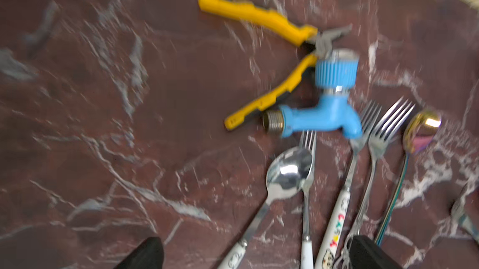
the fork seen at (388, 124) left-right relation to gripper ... right
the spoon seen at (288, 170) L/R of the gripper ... right
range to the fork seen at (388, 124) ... 25.7 cm
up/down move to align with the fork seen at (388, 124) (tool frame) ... 2.7 cm down
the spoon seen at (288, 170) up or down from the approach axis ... down
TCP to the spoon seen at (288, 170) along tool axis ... 9.6 cm
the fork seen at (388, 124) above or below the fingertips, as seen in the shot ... above
